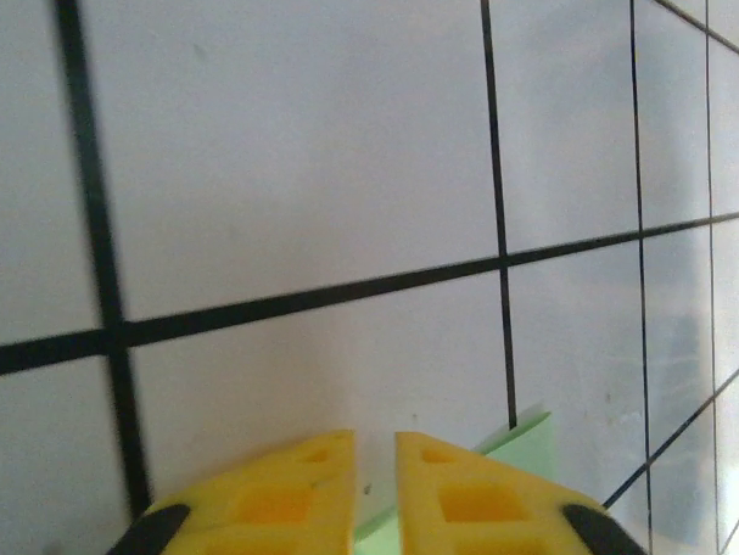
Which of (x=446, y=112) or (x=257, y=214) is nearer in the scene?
(x=257, y=214)

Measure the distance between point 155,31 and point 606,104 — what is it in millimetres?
161

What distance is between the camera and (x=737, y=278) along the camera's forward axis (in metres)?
0.303

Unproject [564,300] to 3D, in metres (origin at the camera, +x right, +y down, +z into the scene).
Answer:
(0.064, 0.007, 0.158)

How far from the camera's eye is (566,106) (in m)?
0.157

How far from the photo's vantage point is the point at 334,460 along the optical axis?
78 mm

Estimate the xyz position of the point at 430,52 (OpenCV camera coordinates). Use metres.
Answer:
(0.014, -0.053, 0.114)

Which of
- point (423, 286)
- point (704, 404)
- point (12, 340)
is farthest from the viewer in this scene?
point (704, 404)

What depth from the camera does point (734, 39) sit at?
28.7 cm

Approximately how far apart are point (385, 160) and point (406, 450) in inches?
2.37

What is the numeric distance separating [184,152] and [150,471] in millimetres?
51

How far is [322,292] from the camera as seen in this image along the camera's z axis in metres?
0.095

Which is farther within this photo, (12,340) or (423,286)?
(423,286)

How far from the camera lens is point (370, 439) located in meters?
0.104

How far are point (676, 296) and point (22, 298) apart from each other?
10.03 inches

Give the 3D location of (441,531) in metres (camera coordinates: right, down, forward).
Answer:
(0.009, 0.031, 0.059)

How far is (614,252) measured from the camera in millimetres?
183

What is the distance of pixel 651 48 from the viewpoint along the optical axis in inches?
8.05

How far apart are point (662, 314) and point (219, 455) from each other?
21.0 centimetres

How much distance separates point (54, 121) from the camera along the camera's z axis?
0.065 metres

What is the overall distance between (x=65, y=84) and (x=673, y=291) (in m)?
0.248

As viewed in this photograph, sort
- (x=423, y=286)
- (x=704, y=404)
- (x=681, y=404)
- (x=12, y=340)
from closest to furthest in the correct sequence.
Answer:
(x=12, y=340)
(x=423, y=286)
(x=681, y=404)
(x=704, y=404)

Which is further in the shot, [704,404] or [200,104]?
[704,404]
